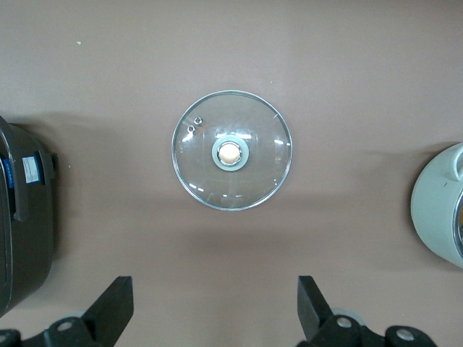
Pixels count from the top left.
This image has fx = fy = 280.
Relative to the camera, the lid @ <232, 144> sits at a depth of 512 mm.
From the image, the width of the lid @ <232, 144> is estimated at 239 mm.
